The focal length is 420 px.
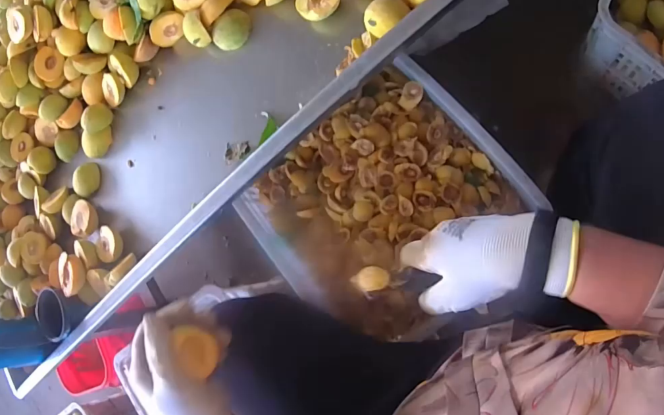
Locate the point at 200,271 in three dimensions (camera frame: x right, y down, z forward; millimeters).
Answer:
(-332, 166, 1016)

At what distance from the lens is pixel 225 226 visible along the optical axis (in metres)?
0.983

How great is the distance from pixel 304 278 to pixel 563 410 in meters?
0.472

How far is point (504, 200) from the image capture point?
1.911 ft

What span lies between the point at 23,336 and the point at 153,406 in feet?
1.440

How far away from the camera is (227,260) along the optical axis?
0.987m

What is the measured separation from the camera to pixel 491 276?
31.6 centimetres

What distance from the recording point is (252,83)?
520 mm

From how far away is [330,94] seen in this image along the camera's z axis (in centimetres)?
42.7

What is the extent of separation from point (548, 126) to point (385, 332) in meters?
0.482

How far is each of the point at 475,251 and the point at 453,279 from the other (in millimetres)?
32

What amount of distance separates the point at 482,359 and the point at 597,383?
115 millimetres

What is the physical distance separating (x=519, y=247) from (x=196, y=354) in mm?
289

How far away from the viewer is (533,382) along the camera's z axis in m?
0.251

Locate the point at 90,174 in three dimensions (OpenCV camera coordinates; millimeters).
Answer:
(-398, -53, 606)

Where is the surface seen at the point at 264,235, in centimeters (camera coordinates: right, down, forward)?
(-10.7, 4.6, 66.0)

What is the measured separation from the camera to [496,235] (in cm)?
32.0

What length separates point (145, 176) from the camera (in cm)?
58.2
